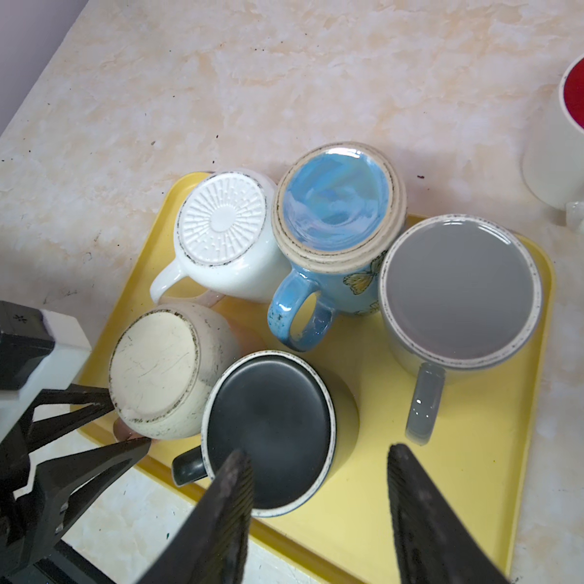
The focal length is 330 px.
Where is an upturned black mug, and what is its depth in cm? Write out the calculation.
Location: (269, 429)
Edge pixels: (207, 402), (334, 472)
Size in the image = √((334 − 207)² + (472 − 402)²) = 145 px
Physical size ≈ 8.2 cm
Distance = focal length × physical size ÷ size in the image = 330 × 8.2 ÷ 145 = 18.7 cm
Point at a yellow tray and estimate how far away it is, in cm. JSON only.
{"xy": [495, 456], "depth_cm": 23.0}
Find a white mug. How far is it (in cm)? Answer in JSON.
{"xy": [225, 222], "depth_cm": 24.4}
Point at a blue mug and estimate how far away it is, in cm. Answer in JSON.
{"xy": [337, 203], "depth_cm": 19.5}
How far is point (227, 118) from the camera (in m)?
0.403
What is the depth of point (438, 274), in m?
0.167
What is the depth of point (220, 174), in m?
0.254
